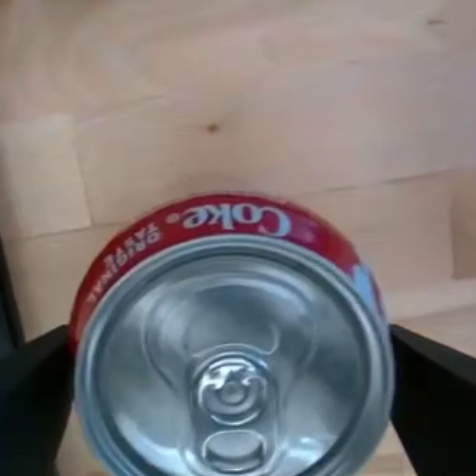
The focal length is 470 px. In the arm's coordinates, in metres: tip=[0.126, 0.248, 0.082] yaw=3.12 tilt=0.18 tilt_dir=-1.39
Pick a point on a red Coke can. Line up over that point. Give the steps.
Red Coke can: at (228, 364)
Going straight down, the gripper lands at: (221, 343)
Offset right in the image ≈ 0.000 m
Offset up in the image ≈ 0.008 m (as if seen from straight overhead; perspective puts the point's pixel below the landing spot)
Image right, in the arm's axes = (cos(yaw), sin(yaw)) = (cos(3.12), sin(3.12)) = (-1.000, 0.022)
Image up, in the arm's axes = (-sin(yaw), cos(yaw)) = (-0.022, -1.000)
Move = offset right × image right + offset up × image up = 0.000 × (-1.000, 0.022) + 0.008 × (-0.022, -1.000) = (0.000, -0.008) m
Target = tip + move = (0.126, 0.248) + (0.000, -0.008) = (0.126, 0.240) m
Length of the move = √(0.000² + (-0.008)²) = 0.008 m
Already lined up (within 0.02 m)? 0.008 < 0.02, so yes
